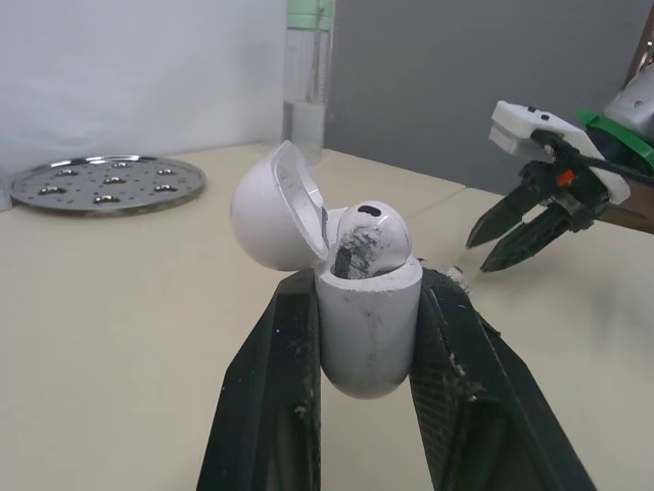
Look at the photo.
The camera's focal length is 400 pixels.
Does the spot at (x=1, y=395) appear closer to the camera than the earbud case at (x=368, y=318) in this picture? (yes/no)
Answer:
no
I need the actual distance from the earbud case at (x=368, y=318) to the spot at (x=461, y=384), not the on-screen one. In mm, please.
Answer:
19 millimetres
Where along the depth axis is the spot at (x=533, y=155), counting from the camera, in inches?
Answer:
10.9 inches
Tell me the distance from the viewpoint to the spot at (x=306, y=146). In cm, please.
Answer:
68.7 centimetres
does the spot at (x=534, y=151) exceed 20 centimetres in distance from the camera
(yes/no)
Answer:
yes
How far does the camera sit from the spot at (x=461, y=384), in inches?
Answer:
2.4 inches
